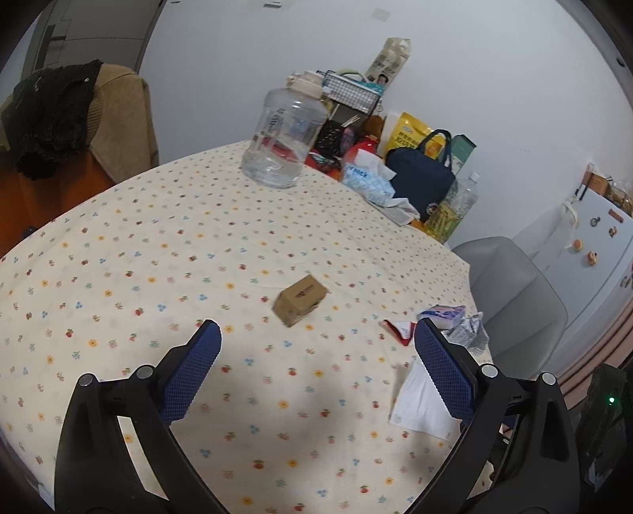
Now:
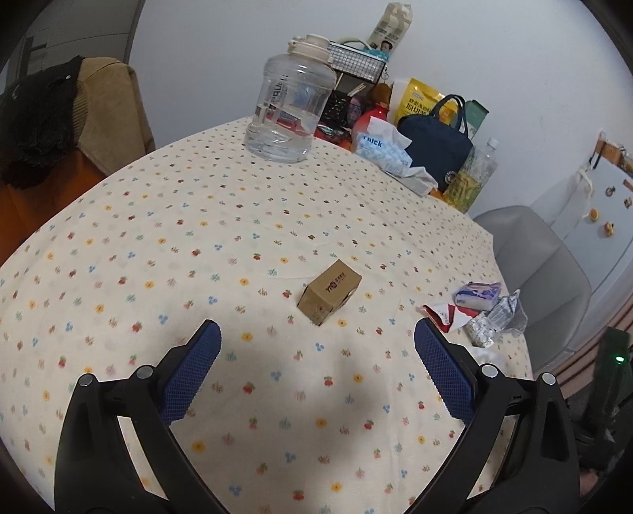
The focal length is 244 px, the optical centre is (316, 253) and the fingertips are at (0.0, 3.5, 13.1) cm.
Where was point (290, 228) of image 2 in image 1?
[273, 246]
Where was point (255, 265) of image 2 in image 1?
[240, 273]
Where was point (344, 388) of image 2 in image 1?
[306, 379]
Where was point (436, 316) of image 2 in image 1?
[396, 331]
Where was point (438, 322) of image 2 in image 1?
[398, 336]
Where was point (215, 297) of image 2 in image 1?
[206, 295]
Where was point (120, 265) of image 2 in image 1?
[127, 261]
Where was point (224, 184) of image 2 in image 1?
[220, 203]
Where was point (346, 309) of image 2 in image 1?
[314, 317]
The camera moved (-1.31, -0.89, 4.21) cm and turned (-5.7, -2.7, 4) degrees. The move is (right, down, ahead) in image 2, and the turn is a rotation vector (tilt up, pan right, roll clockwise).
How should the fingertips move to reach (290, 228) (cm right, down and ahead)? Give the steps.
Same point in image 1: (273, 246)
Lens distortion: small
Corrected for the turn = (273, 246) rotated by (5.7, 2.7, -4) degrees = (283, 224)
Disparity in x = 283 - 290 = -7 px, too small to triangulate
Depth by eye ≈ 26.4 cm
Right of the camera = (x - centre x) * depth / focal length = (290 - 316) * 26.4 / 244 = -2.8 cm
Down from the camera = (y - centre y) * depth / focal length = (228 - 253) * 26.4 / 244 = -2.7 cm
Offset = (right, down, depth) - fingertips = (-2.8, -2.7, 26.4) - (0.0, 3.5, 13.1) = (-2.8, -6.2, 13.3) cm
Would closing now pinch that exact spot? no
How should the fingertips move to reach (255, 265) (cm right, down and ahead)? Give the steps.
Same point in image 1: (240, 273)
Lens distortion: too large to triangulate
Depth by eye ≈ 21.1 cm
Right of the camera = (x - centre x) * depth / focal length = (255 - 316) * 21.1 / 244 = -5.3 cm
Down from the camera = (y - centre y) * depth / focal length = (265 - 253) * 21.1 / 244 = 1.0 cm
Offset = (right, down, depth) - fingertips = (-5.3, 1.0, 21.1) - (0.0, 3.5, 13.1) = (-5.3, -2.5, 8.0) cm
Would closing now pinch that exact spot? no
